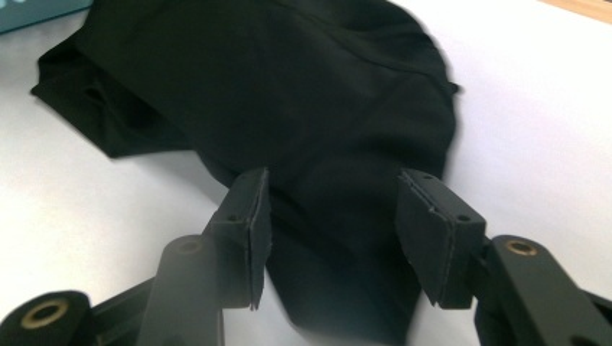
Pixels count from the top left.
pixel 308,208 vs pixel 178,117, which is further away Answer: Pixel 178,117
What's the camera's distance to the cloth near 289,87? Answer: 0.187 metres
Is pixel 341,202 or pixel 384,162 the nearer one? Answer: Pixel 341,202
